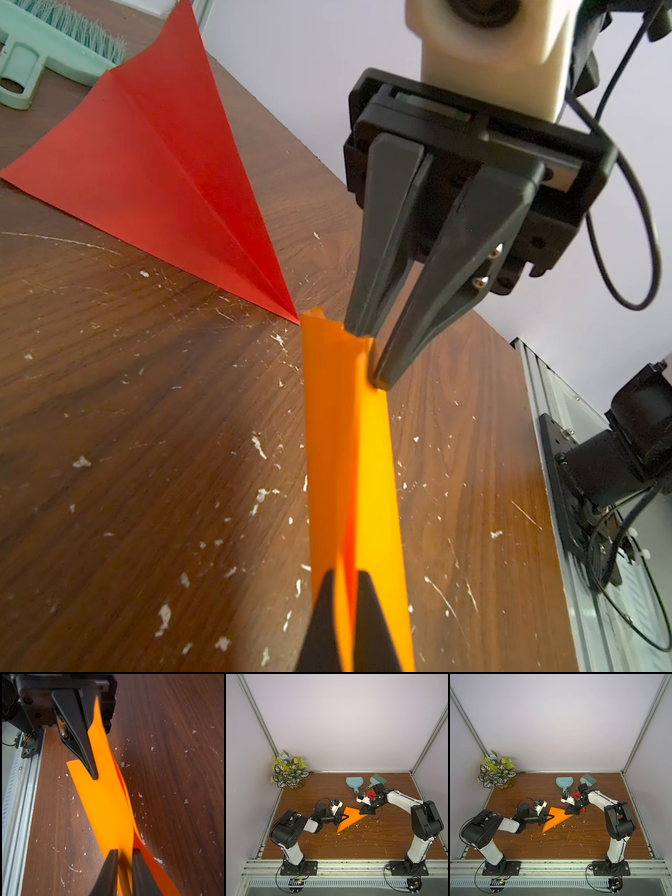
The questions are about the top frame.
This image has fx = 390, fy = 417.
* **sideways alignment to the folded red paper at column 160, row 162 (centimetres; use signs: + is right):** -14.4
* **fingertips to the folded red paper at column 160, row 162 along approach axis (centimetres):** 27.4
